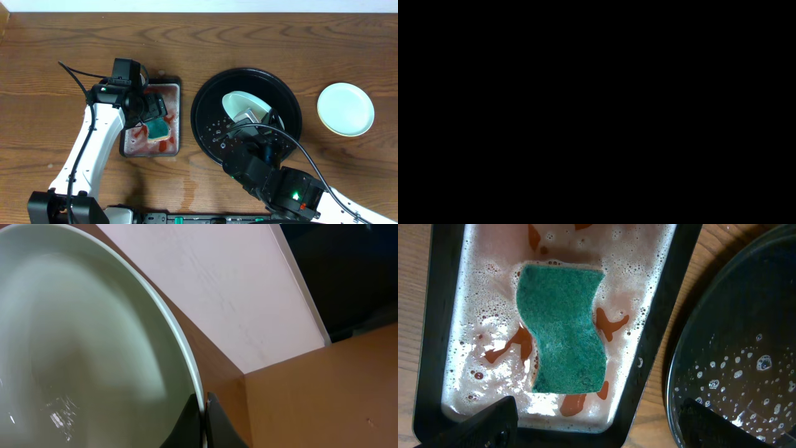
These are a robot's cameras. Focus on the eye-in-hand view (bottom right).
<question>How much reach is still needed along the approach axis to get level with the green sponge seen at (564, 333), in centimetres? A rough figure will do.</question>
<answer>9cm in the pointing direction.</answer>
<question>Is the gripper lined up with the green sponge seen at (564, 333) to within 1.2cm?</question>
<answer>No.</answer>
